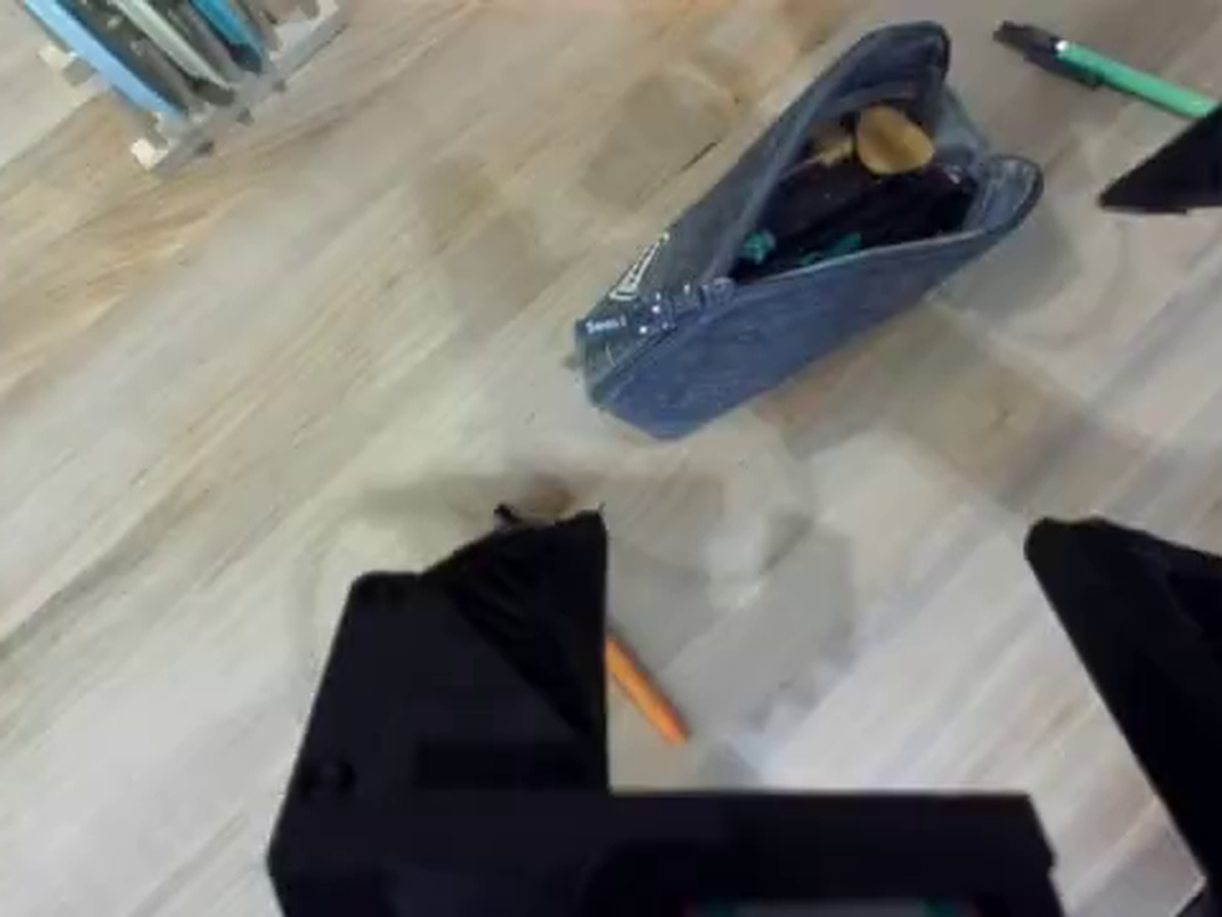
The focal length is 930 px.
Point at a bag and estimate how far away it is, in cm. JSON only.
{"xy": [698, 340], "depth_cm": 40.4}
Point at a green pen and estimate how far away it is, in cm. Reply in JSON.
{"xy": [1055, 52], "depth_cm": 50.6}
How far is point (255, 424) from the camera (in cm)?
45.9
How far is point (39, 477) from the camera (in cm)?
44.8
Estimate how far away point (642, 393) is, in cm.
42.9
